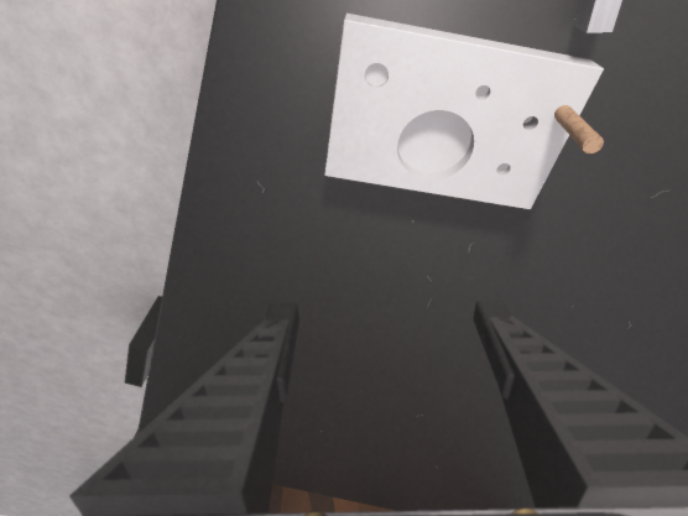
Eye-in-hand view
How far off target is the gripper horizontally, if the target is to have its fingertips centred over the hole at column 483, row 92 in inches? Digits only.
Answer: 2.4
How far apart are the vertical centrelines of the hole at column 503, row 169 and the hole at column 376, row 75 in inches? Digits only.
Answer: 4.1
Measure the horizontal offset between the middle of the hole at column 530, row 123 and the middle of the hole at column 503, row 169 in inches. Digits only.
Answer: 1.3
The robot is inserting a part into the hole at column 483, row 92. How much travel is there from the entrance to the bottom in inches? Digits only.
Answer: 0.2
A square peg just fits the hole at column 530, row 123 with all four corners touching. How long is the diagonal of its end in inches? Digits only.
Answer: 0.4
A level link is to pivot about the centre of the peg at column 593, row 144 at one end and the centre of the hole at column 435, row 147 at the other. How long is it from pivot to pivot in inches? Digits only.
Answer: 3.0
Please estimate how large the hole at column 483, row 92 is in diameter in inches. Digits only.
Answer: 0.3
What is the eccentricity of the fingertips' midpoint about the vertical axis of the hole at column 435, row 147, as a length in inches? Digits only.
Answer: 1.4
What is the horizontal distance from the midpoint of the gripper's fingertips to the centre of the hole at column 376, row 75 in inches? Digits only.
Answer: 1.2
